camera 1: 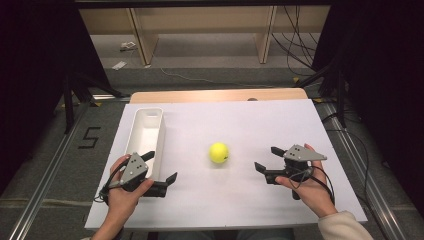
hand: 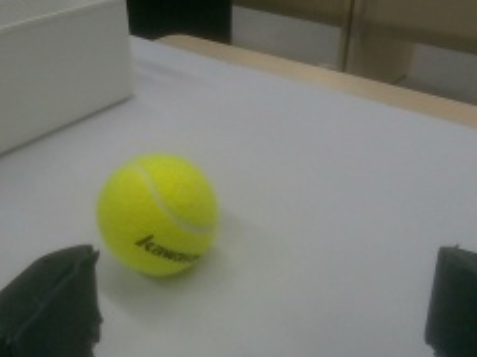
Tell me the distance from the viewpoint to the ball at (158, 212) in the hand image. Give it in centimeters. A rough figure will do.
22
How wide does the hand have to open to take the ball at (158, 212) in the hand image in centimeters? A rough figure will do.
6
